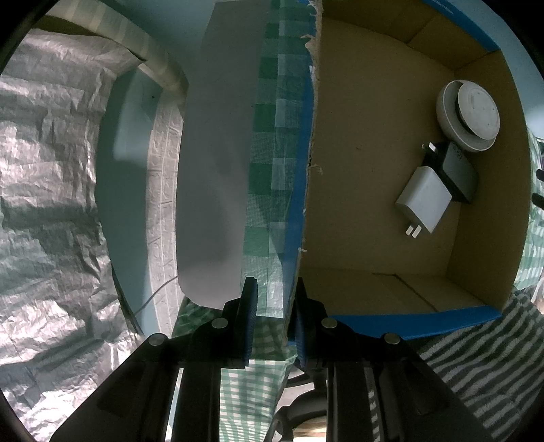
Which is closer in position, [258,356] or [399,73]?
[399,73]

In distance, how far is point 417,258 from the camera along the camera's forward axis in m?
0.186

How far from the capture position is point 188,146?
0.182 meters

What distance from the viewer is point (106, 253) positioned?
22.8 centimetres

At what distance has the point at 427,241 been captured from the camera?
0.591 ft

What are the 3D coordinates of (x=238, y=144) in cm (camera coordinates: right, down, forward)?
(-2.7, -7.7, 18.2)

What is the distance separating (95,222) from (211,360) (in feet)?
0.938

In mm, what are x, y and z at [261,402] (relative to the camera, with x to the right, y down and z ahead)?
(-25, 731, 645)

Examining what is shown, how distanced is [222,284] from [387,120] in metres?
0.237

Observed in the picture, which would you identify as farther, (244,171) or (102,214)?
(102,214)

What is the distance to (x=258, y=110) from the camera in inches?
6.87

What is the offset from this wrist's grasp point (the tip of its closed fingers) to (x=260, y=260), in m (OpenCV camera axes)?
(-0.007, -0.002, 0.071)

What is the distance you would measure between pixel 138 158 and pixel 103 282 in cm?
32.6

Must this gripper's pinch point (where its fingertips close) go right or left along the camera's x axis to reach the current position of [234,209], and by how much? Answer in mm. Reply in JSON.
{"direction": "left", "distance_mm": 31}

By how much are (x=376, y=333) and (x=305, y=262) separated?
9.7cm

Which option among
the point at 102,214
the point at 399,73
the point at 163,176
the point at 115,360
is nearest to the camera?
the point at 399,73

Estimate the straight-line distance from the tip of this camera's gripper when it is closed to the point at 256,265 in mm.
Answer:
73

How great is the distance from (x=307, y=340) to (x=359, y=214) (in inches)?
5.56

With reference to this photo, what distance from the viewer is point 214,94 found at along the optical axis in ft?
0.564

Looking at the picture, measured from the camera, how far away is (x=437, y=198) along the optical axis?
0.145 metres

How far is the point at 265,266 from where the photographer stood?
0.202 metres

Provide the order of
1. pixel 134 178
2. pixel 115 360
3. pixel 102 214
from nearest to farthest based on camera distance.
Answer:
pixel 115 360
pixel 102 214
pixel 134 178

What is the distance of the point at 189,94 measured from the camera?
0.171 meters

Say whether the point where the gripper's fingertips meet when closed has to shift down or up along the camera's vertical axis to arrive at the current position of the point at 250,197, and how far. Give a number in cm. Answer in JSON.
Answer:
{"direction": "up", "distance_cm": 6.3}

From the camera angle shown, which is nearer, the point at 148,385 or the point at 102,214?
the point at 148,385

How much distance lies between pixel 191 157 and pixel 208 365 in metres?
0.180

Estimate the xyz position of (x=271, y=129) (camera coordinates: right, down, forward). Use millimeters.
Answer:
(3, -90, 178)
